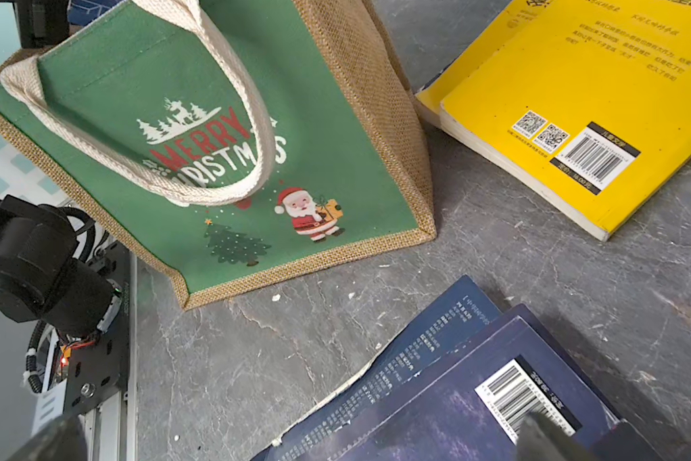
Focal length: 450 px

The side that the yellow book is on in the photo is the right.
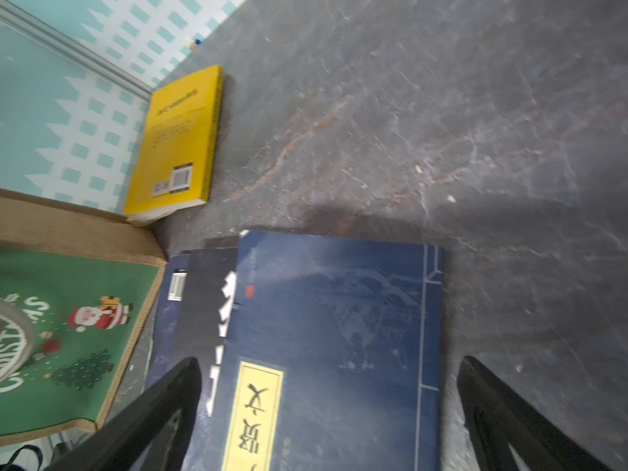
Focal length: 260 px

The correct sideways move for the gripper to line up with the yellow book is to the left.
